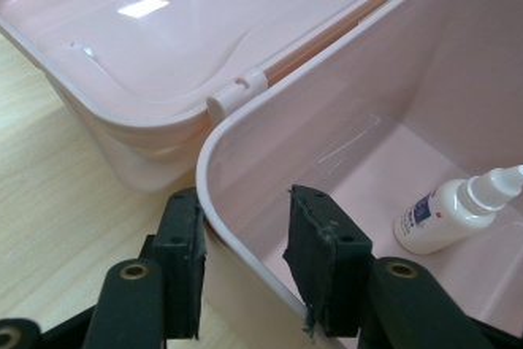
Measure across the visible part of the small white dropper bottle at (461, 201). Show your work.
Physical size: about 3.0 cm
Edges: (451, 180), (477, 231)
Size in pixels = sqrt((477 - 451)^2 + (231 - 180)^2) = 57 px
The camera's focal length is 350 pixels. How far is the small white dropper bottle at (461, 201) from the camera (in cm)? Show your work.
Distance from the camera = focal length * physical size / size in pixels = 350 * 3.0 / 57 = 18.4 cm
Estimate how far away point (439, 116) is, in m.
0.246
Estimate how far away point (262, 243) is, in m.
0.220
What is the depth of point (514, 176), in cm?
15.9
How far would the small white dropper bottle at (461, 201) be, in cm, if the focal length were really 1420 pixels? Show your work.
Distance from the camera = focal length * physical size / size in pixels = 1420 * 3.0 / 57 = 74.7 cm
